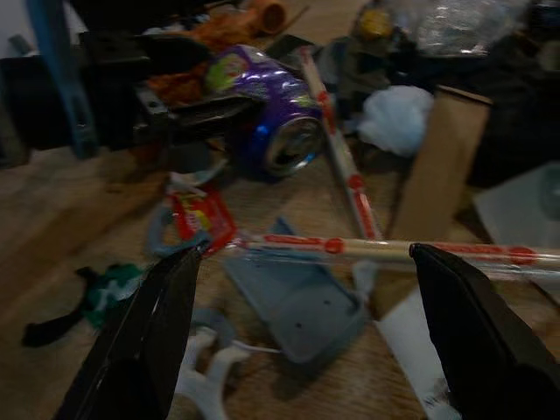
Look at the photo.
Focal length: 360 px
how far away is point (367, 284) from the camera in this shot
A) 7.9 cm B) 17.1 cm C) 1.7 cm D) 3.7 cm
B
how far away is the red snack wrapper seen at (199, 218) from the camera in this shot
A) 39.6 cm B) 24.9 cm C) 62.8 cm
B
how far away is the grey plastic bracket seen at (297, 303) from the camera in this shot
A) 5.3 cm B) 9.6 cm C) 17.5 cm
C
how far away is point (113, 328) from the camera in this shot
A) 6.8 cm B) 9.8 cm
A
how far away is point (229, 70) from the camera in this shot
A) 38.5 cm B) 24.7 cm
B
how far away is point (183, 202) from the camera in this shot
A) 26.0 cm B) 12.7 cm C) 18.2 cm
A
